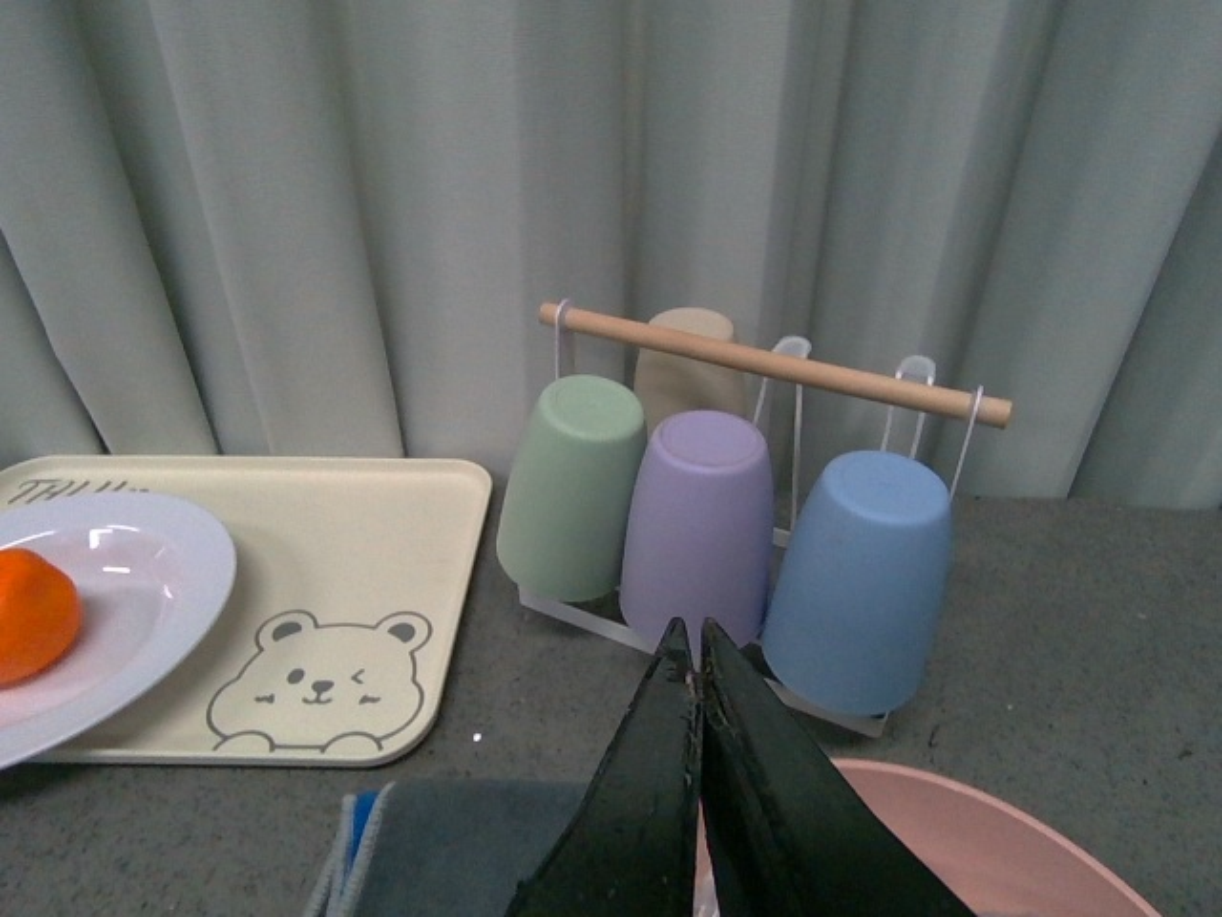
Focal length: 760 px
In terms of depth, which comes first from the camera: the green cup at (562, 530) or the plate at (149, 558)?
the green cup
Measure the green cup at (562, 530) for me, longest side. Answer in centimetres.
~12cm
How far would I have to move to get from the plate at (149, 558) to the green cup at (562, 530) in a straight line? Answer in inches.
~12in
